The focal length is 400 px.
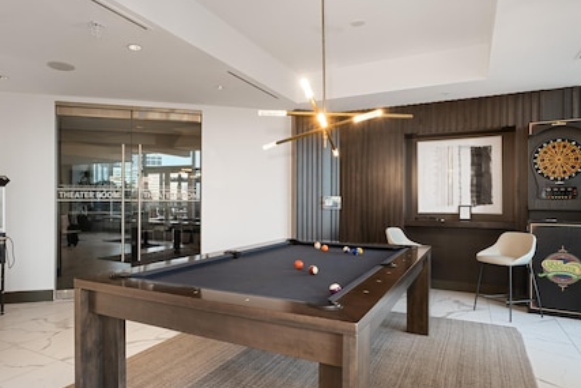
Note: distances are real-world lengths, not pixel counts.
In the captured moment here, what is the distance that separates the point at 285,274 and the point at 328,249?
1.32 meters

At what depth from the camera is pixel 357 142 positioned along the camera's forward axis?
604cm

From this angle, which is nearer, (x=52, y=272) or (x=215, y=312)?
(x=215, y=312)

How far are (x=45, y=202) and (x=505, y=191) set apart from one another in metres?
5.91

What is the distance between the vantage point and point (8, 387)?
2464mm

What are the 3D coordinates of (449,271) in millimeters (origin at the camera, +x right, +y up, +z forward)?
(2163, -1080, 5772)

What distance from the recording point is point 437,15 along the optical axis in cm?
395

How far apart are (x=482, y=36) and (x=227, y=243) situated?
3.94m

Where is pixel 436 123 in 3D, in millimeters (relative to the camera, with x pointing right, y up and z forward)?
(1923, 943, 5669)

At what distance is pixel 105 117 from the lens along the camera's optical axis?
5168mm

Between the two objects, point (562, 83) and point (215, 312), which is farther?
point (562, 83)

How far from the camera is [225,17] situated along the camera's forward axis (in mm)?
3800

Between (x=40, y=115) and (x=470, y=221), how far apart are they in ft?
18.8

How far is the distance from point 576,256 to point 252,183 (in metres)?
3.92

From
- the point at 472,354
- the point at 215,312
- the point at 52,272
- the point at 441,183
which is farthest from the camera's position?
the point at 441,183

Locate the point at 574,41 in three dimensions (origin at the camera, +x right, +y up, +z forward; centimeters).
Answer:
(238, 128, 372)

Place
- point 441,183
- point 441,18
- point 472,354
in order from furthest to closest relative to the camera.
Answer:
point 441,183, point 441,18, point 472,354

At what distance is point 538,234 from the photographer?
4.77 m

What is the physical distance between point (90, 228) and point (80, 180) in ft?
2.12

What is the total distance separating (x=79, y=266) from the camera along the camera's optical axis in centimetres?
504

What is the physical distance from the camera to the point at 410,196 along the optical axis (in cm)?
597

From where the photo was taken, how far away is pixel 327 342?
151 centimetres

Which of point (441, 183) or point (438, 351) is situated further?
point (441, 183)
